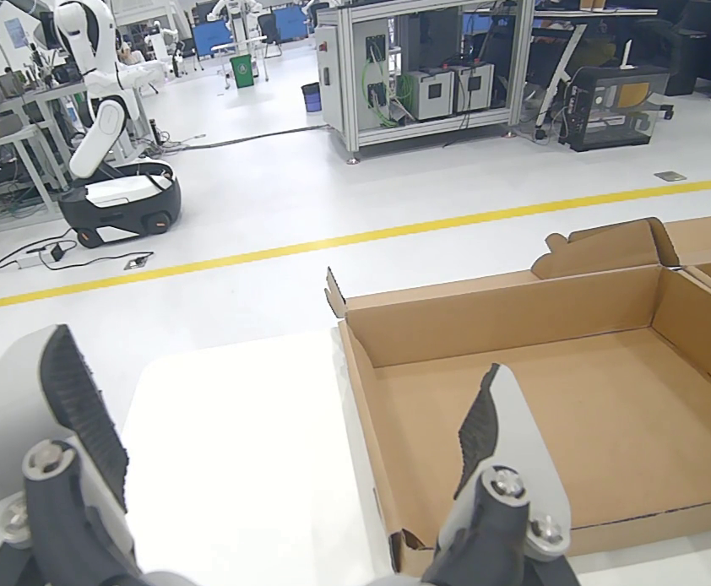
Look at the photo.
the spot at pixel x=358, y=123 distance to camera: 2.98m
the spot at pixel x=630, y=442 distance to camera: 0.34m
the spot at pixel x=170, y=205 distance to camera: 2.40m
